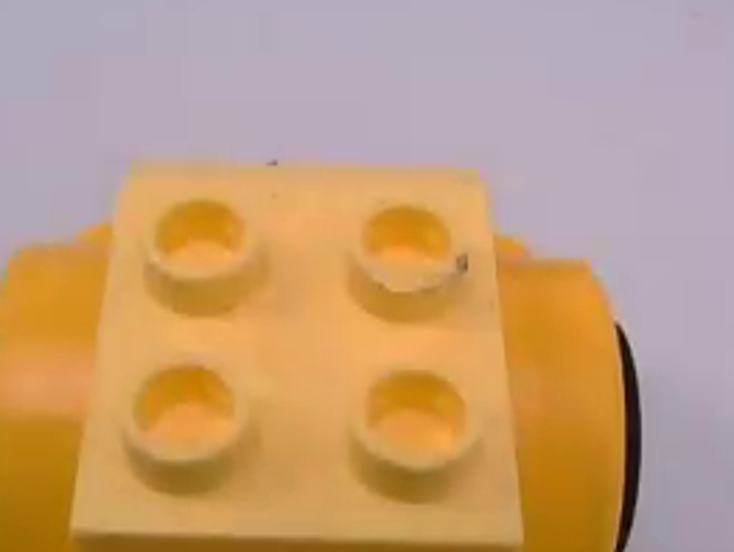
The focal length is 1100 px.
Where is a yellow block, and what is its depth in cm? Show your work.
Position in the image: (298, 477)
Endpoints: (90, 401), (510, 409)
Apparent size = √((510 - 90)² + (409 - 401)²) = 420 px
Actual size ≈ 3.2 cm
Distance from the camera = focal length · actual size / apparent size = 1100 · 3.2 / 420 = 8.4 cm
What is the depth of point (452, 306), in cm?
8.7
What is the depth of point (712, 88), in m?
0.16
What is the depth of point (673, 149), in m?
0.16
